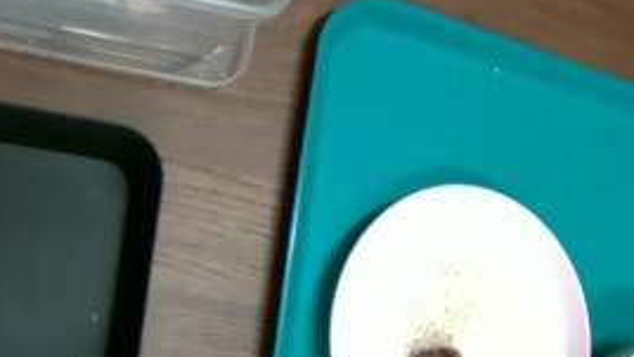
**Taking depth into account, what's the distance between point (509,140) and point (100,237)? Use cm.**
28.0 cm

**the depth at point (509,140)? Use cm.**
52.8 cm

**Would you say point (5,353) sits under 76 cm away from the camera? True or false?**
true

